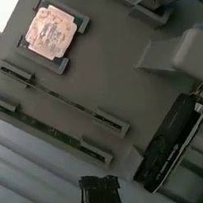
Width-wise, the square silver processor near column 51, row 31 comes in at 4.4 cm.
Of the square silver processor near column 51, row 31 and the dark expansion card near column 178, row 131, the one with the larger depth is the square silver processor.
